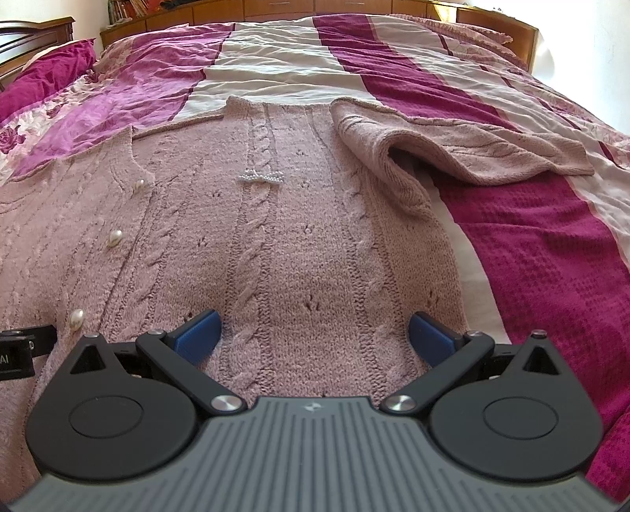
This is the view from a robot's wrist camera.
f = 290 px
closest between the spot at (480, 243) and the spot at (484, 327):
the spot at (484, 327)
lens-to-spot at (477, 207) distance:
188 mm
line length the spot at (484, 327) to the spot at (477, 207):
99 mm
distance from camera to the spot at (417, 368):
119 mm
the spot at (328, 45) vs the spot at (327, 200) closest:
the spot at (327, 200)
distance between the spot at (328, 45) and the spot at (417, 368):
811 mm
